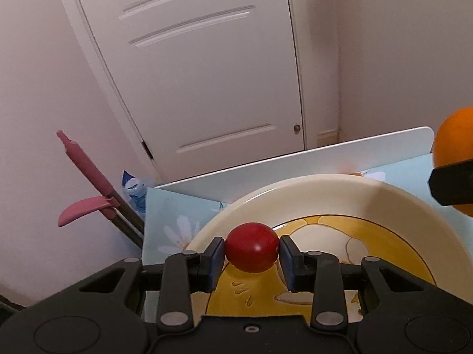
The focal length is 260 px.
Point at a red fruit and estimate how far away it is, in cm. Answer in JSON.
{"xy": [252, 245], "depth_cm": 14.3}
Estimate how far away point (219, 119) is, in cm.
116.7
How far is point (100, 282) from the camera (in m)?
0.078
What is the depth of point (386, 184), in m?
0.179
